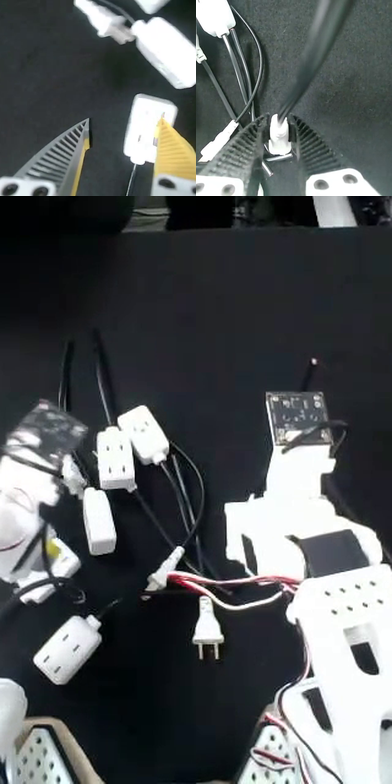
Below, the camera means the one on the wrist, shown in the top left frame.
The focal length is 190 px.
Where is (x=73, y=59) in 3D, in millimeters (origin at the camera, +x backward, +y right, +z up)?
(-158, -21, 33)

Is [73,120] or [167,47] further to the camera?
[73,120]

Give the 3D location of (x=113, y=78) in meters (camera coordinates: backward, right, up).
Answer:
(-0.155, 0.013, 0.016)

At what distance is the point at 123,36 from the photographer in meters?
0.129

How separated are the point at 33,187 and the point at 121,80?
106mm

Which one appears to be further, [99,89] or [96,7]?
[99,89]

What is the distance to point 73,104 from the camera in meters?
0.166

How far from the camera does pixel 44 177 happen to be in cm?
8.0

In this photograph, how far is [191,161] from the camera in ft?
0.290

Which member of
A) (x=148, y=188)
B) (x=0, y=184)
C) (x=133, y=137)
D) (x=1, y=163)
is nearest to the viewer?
(x=0, y=184)

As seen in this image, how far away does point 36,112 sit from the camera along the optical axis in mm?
175

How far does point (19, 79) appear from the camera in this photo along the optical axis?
0.172 m

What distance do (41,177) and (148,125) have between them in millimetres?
89

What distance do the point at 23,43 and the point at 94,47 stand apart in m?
0.064

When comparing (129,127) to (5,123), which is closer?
(129,127)

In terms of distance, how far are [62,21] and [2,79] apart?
3.06 inches

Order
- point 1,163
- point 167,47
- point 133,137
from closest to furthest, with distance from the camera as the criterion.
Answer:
point 167,47 < point 133,137 < point 1,163

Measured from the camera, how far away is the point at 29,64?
0.167 metres

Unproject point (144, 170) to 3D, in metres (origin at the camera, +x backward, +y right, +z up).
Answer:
(-0.165, 0.041, -0.064)

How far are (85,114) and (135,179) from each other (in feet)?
0.243

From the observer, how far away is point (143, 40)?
0.123m

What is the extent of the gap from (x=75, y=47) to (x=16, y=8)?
0.201 feet

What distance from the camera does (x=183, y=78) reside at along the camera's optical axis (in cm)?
11.7
